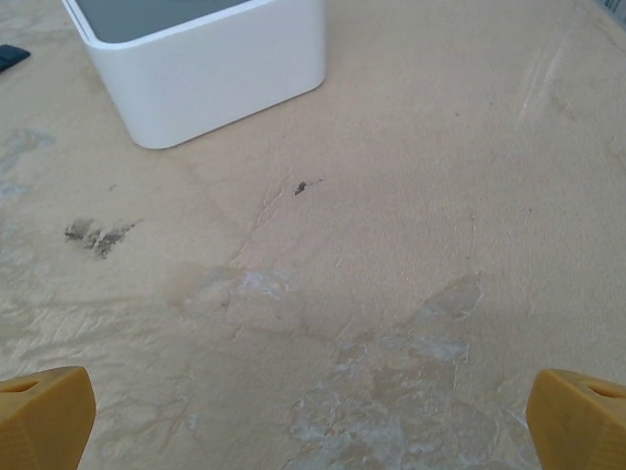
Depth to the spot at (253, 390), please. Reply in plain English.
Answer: About 153 mm.
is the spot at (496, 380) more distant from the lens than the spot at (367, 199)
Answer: No.
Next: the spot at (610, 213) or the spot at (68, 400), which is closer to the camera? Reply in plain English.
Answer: Looks like the spot at (68, 400).
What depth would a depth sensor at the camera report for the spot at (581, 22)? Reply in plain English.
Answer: It's roughly 290 mm from the lens.
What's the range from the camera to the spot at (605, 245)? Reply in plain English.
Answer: The camera is 183 mm from the spot at (605, 245).
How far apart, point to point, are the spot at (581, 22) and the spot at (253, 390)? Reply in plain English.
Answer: Roughly 314 mm in a straight line.
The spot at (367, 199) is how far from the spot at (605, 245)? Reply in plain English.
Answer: Around 102 mm.
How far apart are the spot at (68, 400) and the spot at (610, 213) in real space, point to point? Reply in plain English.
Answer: About 215 mm, straight-line.
